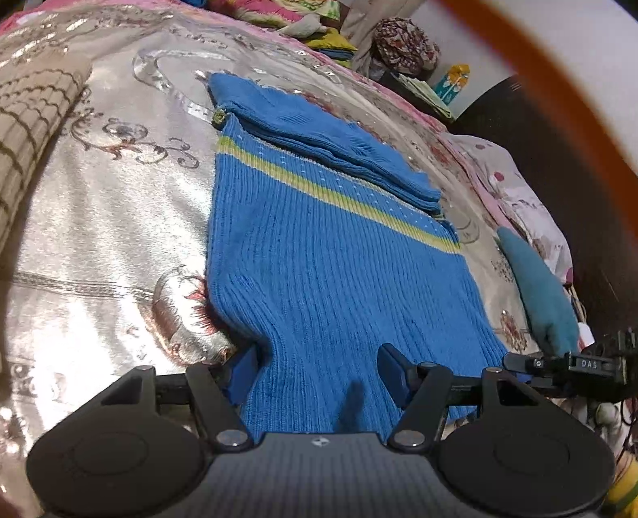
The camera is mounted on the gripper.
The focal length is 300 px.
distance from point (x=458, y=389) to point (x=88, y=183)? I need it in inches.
It comes to 8.8 inches.

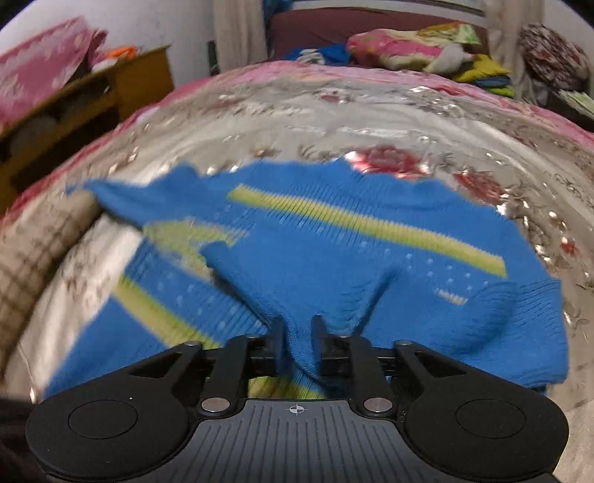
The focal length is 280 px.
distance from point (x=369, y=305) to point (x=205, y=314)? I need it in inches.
It comes to 4.3 inches.

